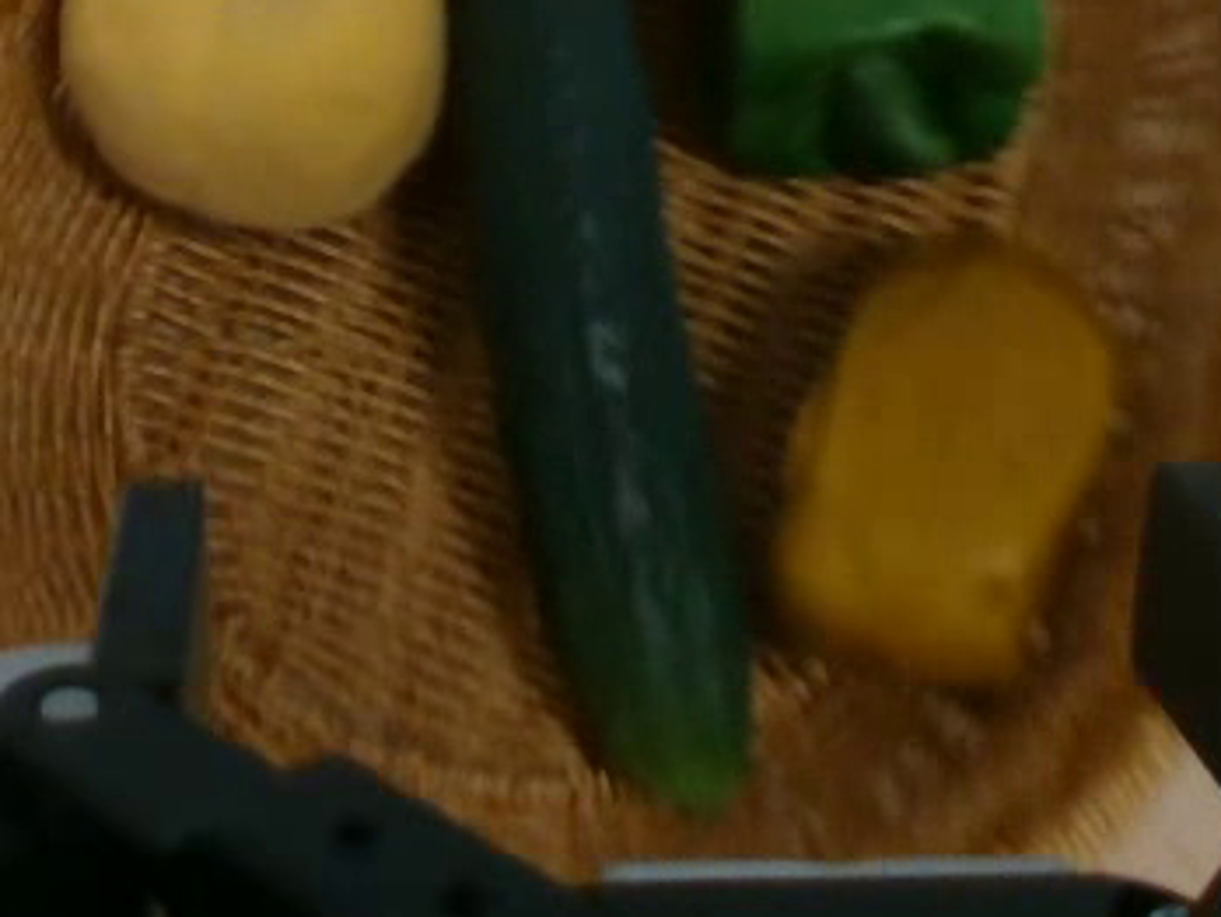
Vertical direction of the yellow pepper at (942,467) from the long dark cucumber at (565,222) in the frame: down
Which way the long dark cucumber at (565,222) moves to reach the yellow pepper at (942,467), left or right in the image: right.
